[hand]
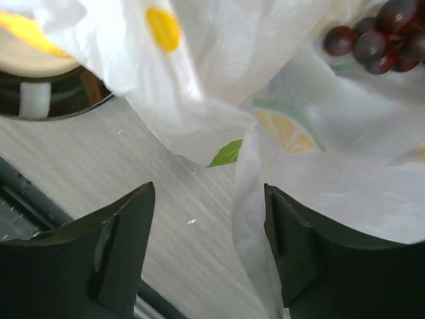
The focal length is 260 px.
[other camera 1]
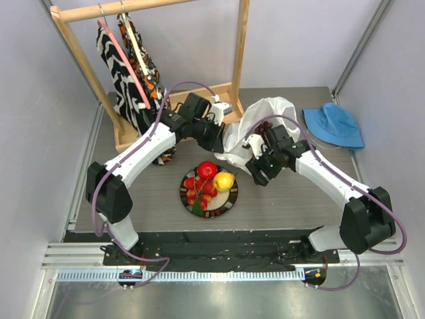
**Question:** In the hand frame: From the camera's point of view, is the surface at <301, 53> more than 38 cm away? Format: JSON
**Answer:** {"estimate": false}

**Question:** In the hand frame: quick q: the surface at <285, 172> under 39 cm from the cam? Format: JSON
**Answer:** {"estimate": true}

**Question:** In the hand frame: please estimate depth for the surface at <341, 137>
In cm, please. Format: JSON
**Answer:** {"estimate_cm": 22.3}

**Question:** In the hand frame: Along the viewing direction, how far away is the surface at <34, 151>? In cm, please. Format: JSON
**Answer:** {"estimate_cm": 24.2}

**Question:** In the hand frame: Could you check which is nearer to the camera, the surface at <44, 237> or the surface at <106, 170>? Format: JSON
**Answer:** {"estimate": "surface at <44, 237>"}

